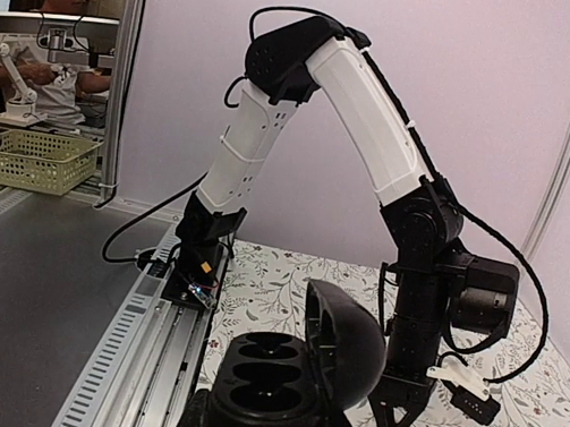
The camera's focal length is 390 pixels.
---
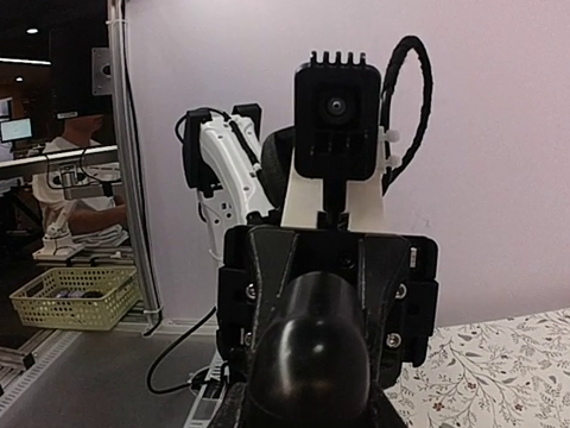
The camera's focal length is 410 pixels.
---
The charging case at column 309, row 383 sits seven centimetres from the camera.
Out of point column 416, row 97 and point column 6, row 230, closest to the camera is point column 416, row 97.
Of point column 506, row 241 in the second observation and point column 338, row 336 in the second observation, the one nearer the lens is point column 338, row 336 in the second observation.
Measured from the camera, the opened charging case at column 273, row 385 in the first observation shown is nine centimetres away.
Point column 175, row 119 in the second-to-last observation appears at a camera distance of seventy-five centimetres.
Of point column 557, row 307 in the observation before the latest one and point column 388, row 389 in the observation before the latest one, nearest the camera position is point column 388, row 389 in the observation before the latest one.
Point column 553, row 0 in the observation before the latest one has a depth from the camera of sixty-four centimetres.
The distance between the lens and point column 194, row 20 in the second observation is seventy centimetres.
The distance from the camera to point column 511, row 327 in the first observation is seventy centimetres.
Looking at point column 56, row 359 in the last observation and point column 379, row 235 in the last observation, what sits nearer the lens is point column 379, row 235 in the last observation.
